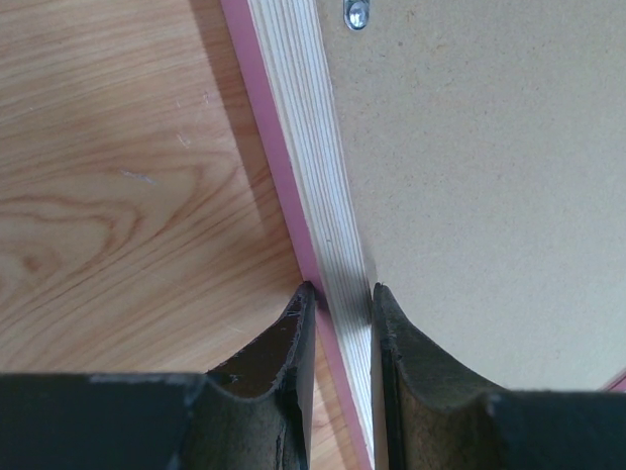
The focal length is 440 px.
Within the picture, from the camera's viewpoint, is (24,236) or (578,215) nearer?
(24,236)

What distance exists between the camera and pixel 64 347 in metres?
0.13

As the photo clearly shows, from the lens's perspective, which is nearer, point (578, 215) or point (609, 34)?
point (609, 34)

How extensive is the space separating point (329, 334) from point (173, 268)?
0.202 feet

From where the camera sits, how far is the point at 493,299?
20.5 centimetres

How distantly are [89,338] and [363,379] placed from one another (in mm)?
102

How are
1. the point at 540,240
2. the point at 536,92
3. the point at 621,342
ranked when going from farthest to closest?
the point at 621,342
the point at 540,240
the point at 536,92

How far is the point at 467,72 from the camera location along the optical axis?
5.61 inches

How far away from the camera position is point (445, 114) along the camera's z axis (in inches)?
5.77

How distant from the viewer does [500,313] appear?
213mm

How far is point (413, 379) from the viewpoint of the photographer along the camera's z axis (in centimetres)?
7.1

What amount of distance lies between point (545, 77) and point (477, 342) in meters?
0.13

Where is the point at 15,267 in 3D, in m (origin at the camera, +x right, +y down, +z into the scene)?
(-0.072, 0.008, 0.112)

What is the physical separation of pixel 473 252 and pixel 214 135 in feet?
0.39

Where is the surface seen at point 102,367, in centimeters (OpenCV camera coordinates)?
(-6.2, 3.9, 13.3)

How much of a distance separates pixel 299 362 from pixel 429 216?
0.10 metres

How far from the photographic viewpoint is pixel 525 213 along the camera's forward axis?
0.19m

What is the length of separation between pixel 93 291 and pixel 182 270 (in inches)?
0.92

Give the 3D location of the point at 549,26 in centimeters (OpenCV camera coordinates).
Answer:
(8.4, -7.4, 14.8)

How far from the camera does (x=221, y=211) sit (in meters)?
0.13

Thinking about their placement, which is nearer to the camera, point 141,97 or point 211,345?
point 141,97

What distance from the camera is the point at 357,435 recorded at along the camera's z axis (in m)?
0.20

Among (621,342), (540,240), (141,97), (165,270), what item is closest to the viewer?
(141,97)
